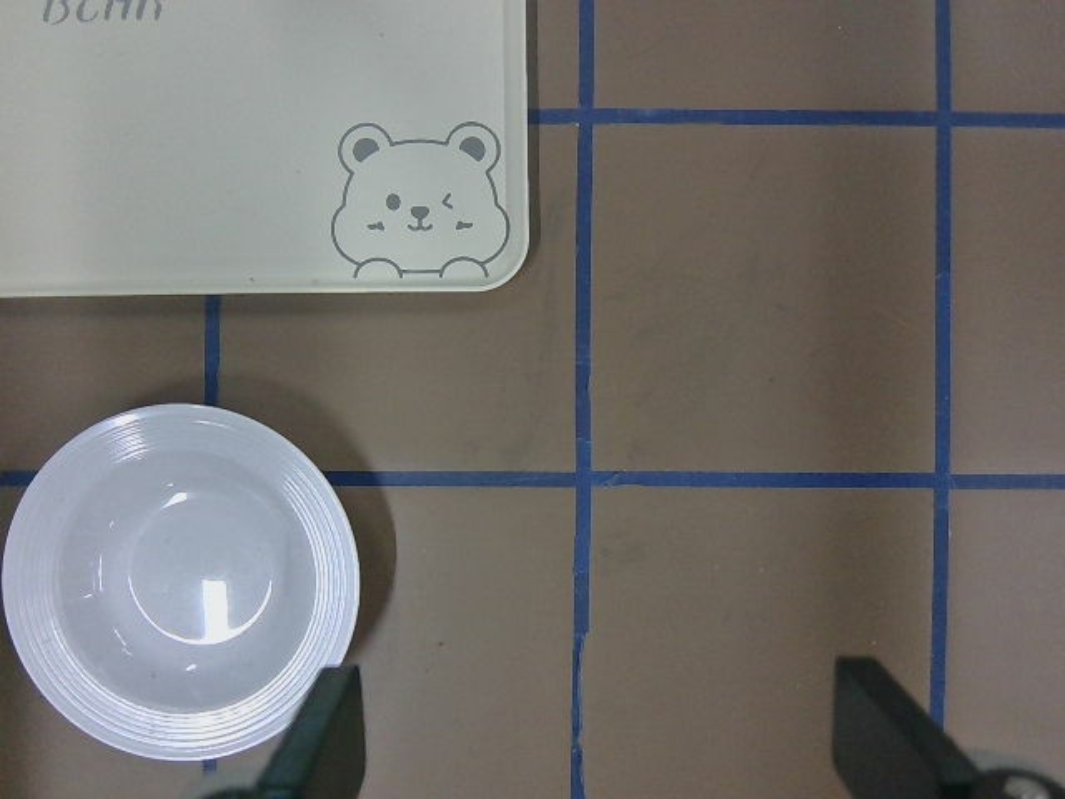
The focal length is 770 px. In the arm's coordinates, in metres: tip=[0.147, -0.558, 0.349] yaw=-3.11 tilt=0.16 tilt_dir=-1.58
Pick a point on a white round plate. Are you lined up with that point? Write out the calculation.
White round plate: at (182, 580)
Going straight down, the gripper lands at: (554, 515)
Error right in the picture ≈ -0.243 m
Error up in the picture ≈ -0.036 m
Picture right, in the arm's axes = (cos(yaw), sin(yaw)) = (cos(-3.11), sin(-3.11)) = (-1.000, -0.032)
Picture up, in the arm's axes = (-sin(yaw), cos(yaw)) = (0.032, -1.000)
Move = error right · picture right + error up · picture up = -0.243 · (-1.000, -0.032) + (-0.036) · (0.032, -1.000) = (0.242, 0.044) m
Goal = tip + move = (0.147, -0.558) + (0.242, 0.044) = (0.389, -0.514) m
Distance to move = √(0.242² + 0.044²) = 0.246 m
Lined up (within 0.02 m)? 0.246 ≥ 0.02, so no
